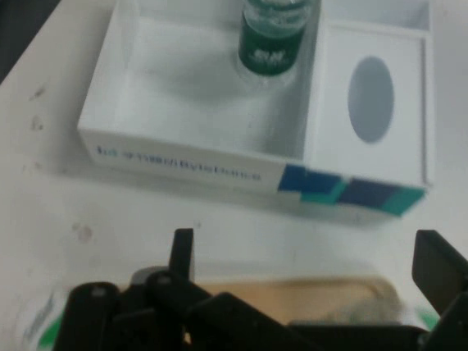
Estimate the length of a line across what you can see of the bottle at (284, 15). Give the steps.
Actual span ≈ 6.0 cm
Edges: (242, 10), (308, 19)
Span in pixels = sqrt((308 - 242)^2 + (19 - 10)^2) = 67 px
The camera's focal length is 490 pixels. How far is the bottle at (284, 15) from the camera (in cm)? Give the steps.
Distance from the camera = focal length * actual span / span in pixels = 490 * 6.0 / 67 = 43.9 cm
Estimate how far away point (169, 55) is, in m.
0.525
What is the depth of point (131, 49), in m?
0.521
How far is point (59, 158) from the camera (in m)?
0.469
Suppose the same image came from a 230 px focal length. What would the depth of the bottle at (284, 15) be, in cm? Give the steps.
Distance from the camera = focal length * actual span / span in pixels = 230 * 6.0 / 67 = 20.6 cm
